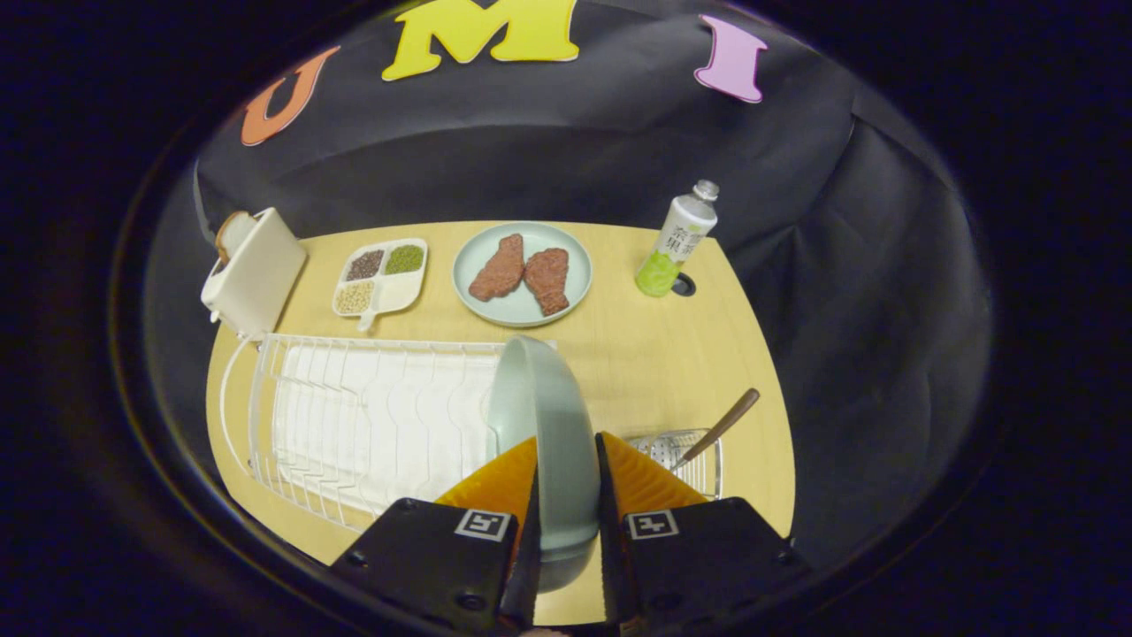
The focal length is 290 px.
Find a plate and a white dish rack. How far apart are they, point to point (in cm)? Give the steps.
Plate: at (513, 310), depth ≈ 39.1 cm
White dish rack: at (371, 434), depth ≈ 26.0 cm
Offset in the image plane ≈ 24.5 cm
Depth offset = 39.1 - 26.0 = 13.1 cm
Straight-line distance = √(offset in the image plane² + depth offset²) = √(24.5² + 13.1²) = 27.8 cm
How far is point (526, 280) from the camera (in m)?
0.41
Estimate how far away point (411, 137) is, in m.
0.36
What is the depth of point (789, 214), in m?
0.58
